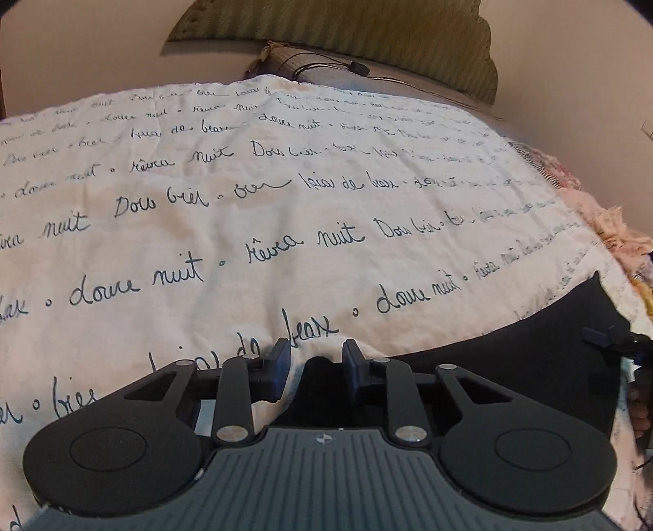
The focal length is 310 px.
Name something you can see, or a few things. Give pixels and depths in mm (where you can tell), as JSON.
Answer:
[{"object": "pink crocheted blanket", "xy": [603, 228]}, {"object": "black cable", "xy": [334, 65]}, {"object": "green padded headboard", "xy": [335, 24], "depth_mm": 966}, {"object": "black pants", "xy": [509, 367], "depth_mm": 196}]

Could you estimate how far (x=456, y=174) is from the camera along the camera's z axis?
403 millimetres

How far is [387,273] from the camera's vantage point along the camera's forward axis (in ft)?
0.75

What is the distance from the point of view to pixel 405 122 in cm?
48.6

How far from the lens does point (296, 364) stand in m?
0.16

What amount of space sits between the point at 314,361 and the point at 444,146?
1.539 feet

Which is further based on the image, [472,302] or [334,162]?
[334,162]

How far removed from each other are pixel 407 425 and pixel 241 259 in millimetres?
158

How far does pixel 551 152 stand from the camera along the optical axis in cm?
156.9

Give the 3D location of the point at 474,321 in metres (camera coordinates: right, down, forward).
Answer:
(0.124, 0.037, 0.226)

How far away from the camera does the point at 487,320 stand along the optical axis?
23.1cm

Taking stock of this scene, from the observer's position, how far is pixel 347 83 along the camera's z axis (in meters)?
0.75

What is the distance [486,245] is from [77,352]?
0.37m

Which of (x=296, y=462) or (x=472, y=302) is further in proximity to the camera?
(x=472, y=302)

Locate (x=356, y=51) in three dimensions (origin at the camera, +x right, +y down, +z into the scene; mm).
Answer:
(159, -1021, 1117)

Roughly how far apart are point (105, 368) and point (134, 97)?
38.1 cm

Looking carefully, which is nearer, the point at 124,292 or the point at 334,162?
the point at 124,292

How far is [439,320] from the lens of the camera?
0.21m
